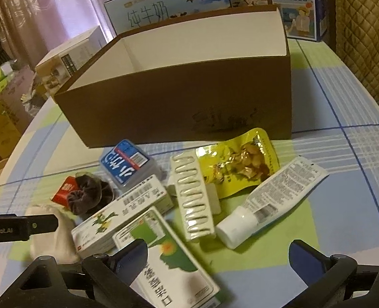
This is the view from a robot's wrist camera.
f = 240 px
The distance from the camera to the white tube at (272, 199) is 9.2 inches.
Of the long medicine box at (119, 216) and the spot at pixel (339, 223), the one nearer the lens is the spot at pixel (339, 223).
In this photo, of the spot at pixel (246, 215) and the open brown box at (185, 100), the more distant one is the open brown box at (185, 100).
The spot at pixel (335, 0) is at a depth of 18.3 inches.
Between the yellow snack bag at (242, 160) and the spot at pixel (140, 236), the one that comes first in depth is the spot at pixel (140, 236).
The distance between the lens and the spot at pixel (96, 8) is 51.1 inches.
In this photo, of the spot at pixel (242, 23) and the spot at pixel (235, 62), the more distant one is the spot at pixel (242, 23).
